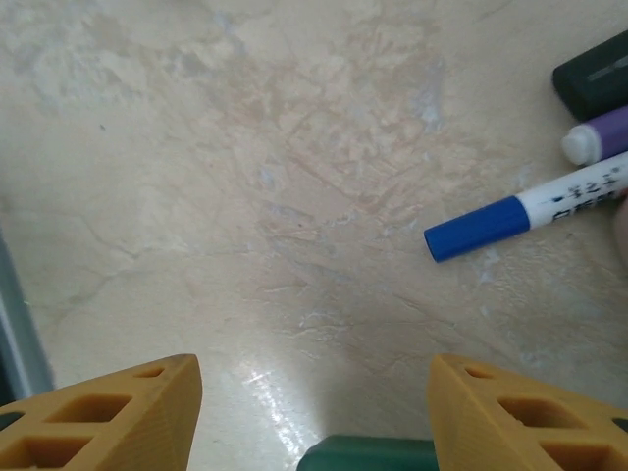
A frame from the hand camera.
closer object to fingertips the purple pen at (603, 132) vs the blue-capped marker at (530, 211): the blue-capped marker
